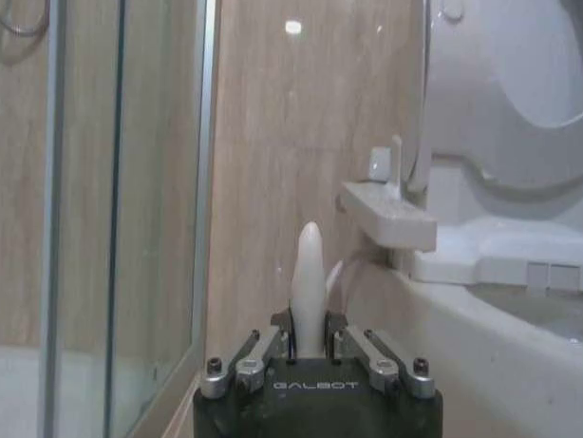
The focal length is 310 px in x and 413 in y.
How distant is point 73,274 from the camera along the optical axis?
0.375 meters

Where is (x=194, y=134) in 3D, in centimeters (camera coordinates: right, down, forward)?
(-23.1, -14.9, 73.6)

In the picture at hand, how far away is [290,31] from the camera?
30.82 inches

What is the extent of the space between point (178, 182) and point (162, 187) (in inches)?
2.53

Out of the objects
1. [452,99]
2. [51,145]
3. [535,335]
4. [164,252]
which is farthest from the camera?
[164,252]

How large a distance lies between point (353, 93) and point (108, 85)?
1.830ft

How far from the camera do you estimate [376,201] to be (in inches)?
15.01

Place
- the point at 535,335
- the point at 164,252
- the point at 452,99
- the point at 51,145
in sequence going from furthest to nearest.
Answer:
1. the point at 164,252
2. the point at 452,99
3. the point at 51,145
4. the point at 535,335

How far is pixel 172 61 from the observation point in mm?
618

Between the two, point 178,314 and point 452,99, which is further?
point 178,314

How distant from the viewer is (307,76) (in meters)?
0.778

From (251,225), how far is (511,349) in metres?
0.572

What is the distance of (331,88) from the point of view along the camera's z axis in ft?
2.558

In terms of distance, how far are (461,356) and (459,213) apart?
0.216 meters

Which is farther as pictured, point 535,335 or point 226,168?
point 226,168

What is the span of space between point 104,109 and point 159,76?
183 millimetres

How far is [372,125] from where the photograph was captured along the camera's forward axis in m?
0.782

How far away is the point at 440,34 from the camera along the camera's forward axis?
44.8cm

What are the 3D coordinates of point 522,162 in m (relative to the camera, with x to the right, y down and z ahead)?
(0.353, -0.064, 0.458)

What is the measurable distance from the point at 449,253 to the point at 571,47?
0.382 meters

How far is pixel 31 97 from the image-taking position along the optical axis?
0.799 metres

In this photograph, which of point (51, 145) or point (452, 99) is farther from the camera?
point (452, 99)

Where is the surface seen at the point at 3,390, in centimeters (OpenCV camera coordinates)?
(-66.9, 29.7, 71.5)
